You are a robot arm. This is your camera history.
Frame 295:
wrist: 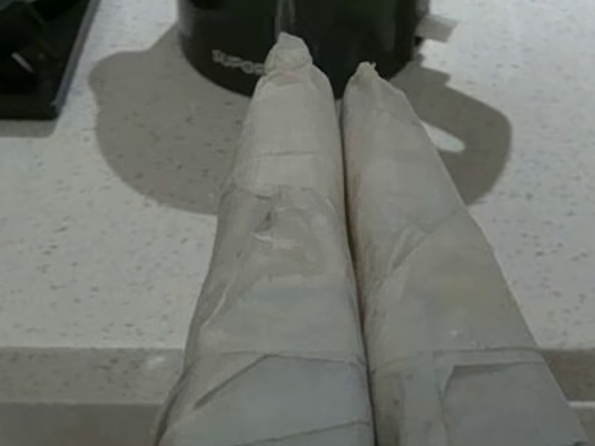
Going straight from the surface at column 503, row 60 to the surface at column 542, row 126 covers 5.8 cm.
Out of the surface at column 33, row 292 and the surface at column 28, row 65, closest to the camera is the surface at column 33, row 292.
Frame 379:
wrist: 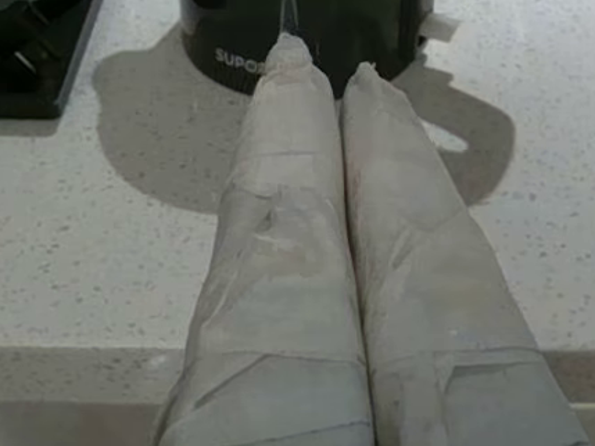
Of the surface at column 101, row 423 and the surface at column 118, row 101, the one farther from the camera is the surface at column 101, row 423.
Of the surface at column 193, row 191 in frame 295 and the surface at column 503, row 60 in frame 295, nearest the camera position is the surface at column 193, row 191 in frame 295.
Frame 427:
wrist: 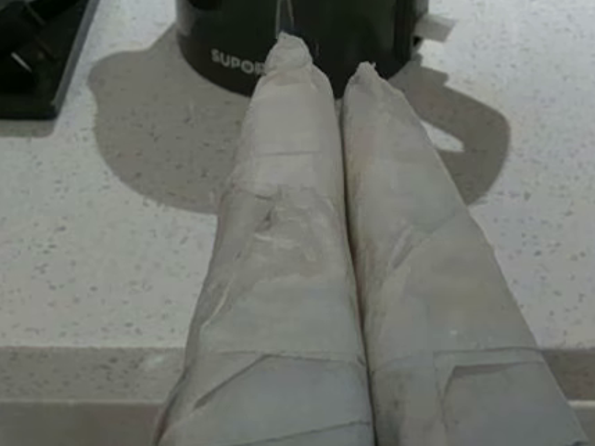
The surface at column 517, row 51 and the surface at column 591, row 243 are 14.5 cm apart.
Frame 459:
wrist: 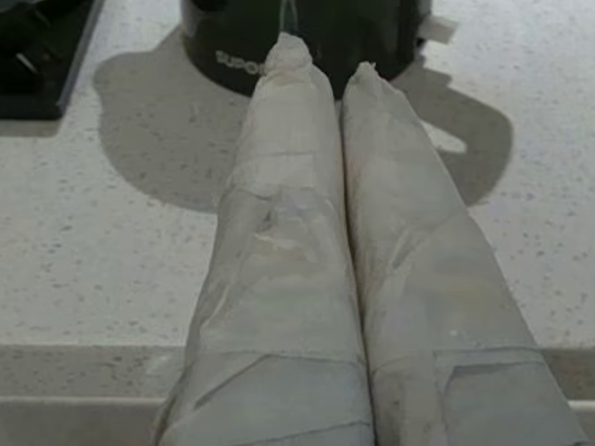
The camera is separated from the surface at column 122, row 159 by 43.4 cm.
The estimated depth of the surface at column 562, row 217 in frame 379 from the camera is 40.7 cm.
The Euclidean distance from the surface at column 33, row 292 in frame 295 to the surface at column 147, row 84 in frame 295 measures 14.8 cm.
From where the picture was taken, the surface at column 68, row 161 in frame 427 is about 43.1 cm away.
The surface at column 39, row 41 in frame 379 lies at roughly 46.1 cm from the camera.
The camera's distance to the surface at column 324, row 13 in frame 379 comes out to 42.5 cm.
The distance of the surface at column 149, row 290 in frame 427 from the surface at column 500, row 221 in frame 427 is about 15.9 cm.
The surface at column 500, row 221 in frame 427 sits 40.4 cm from the camera.
